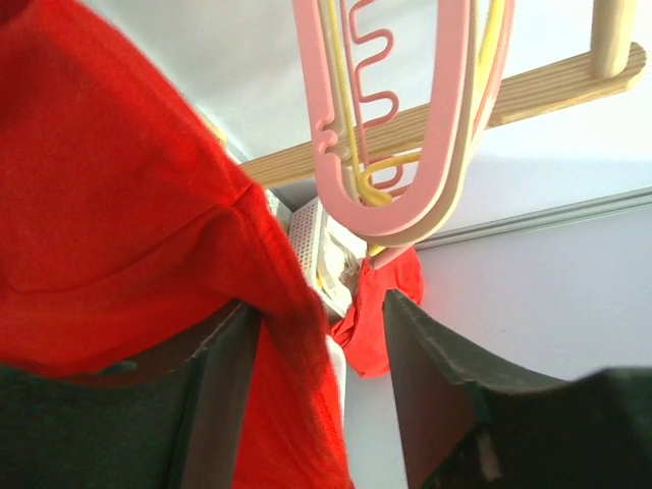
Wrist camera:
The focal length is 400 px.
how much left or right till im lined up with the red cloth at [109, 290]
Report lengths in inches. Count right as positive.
-3.4

